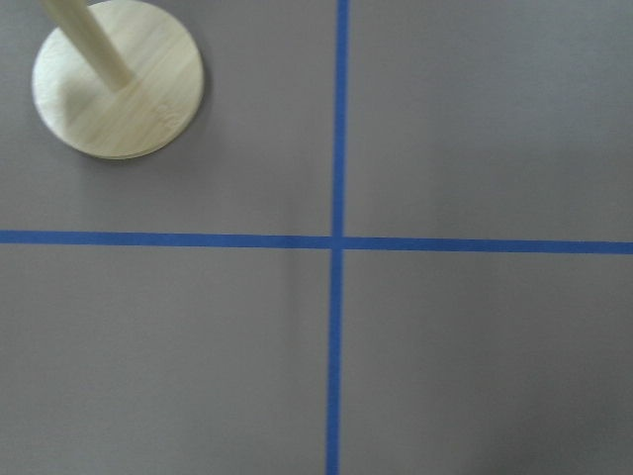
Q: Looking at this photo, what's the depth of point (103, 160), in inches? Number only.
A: 14.2
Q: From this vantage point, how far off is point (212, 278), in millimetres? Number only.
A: 355
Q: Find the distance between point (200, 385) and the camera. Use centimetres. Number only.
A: 34.6
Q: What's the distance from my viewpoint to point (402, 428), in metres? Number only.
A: 0.352
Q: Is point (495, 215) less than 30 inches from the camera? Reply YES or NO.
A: YES.
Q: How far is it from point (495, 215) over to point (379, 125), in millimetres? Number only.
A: 119
